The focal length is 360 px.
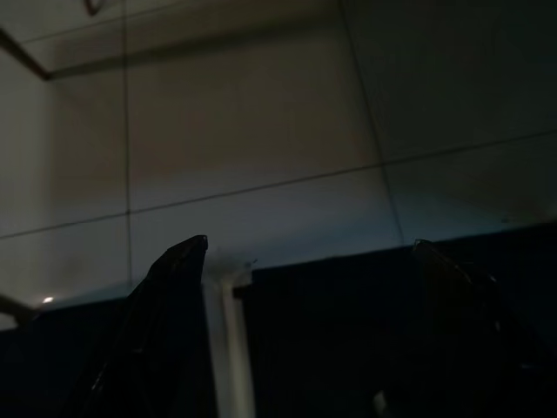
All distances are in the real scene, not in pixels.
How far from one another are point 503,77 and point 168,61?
764mm

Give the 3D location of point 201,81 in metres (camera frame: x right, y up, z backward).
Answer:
(-0.183, 0.288, -0.810)

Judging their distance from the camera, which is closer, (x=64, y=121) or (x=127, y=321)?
(x=127, y=321)

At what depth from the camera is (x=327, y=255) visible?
2.095 ft

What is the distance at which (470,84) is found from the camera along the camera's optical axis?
78.2 centimetres

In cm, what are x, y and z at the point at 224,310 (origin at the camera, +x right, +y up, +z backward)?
(-10.2, -18.1, -62.9)

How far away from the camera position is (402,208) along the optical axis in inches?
25.82

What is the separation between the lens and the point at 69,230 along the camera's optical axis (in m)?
0.731

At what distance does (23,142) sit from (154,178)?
345 mm

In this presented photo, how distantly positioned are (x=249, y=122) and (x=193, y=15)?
12.59 inches

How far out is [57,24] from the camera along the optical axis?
0.883 meters

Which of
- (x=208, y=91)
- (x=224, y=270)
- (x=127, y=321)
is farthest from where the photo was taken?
(x=208, y=91)

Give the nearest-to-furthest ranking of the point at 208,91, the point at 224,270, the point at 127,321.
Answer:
the point at 127,321
the point at 224,270
the point at 208,91

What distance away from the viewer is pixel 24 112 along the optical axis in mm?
832

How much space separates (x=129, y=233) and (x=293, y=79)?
1.580 feet

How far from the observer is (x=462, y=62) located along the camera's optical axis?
79.6 centimetres

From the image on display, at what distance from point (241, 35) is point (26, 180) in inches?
23.11

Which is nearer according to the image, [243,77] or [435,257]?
[435,257]

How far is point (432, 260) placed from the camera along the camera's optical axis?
102 millimetres

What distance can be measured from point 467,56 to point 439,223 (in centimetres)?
42.8

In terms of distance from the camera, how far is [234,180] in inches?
28.56

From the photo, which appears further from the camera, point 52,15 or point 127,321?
point 52,15

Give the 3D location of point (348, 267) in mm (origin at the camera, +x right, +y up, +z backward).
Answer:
(118, -105, -625)
